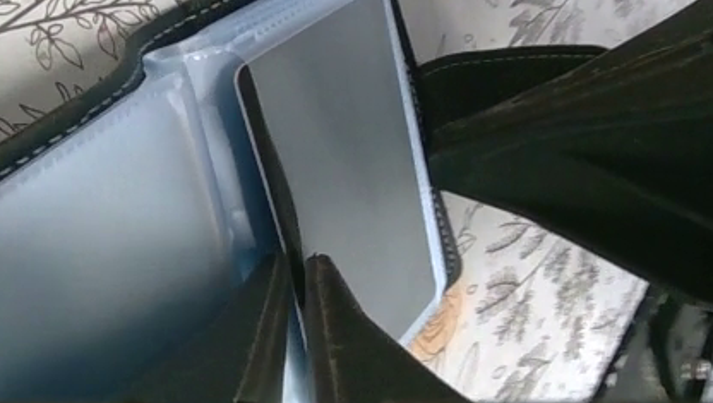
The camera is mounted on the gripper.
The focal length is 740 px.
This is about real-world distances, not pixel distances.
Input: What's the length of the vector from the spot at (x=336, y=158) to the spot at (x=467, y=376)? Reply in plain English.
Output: The spot at (x=336, y=158) and the spot at (x=467, y=376) sit about 10.8cm from each other.
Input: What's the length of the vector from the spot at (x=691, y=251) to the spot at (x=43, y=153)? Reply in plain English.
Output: The spot at (x=691, y=251) and the spot at (x=43, y=153) sit about 15.2cm from each other.
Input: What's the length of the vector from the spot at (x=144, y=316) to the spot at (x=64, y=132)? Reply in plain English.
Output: The spot at (x=144, y=316) and the spot at (x=64, y=132) sit about 3.3cm from each other.
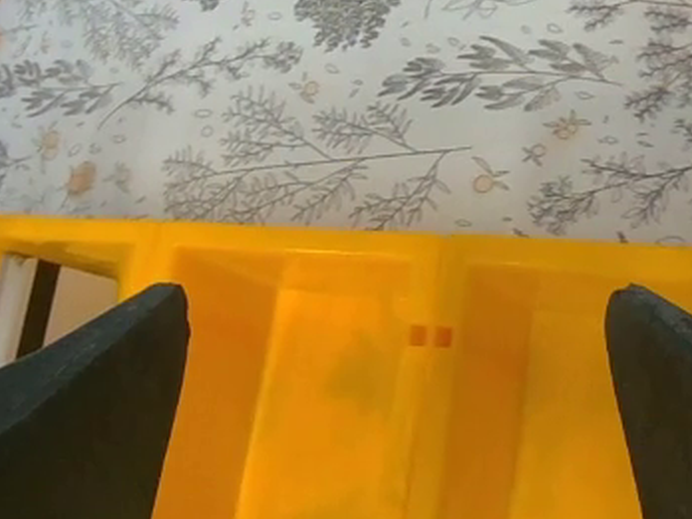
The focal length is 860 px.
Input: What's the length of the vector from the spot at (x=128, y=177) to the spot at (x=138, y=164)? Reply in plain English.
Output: The spot at (x=128, y=177) and the spot at (x=138, y=164) sit about 0.9cm from each other.
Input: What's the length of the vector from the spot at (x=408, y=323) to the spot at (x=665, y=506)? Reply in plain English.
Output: The spot at (x=408, y=323) and the spot at (x=665, y=506) sit about 16.9cm from each other.
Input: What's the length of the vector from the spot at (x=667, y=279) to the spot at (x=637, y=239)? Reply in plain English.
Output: The spot at (x=667, y=279) and the spot at (x=637, y=239) sit about 8.8cm from each other.
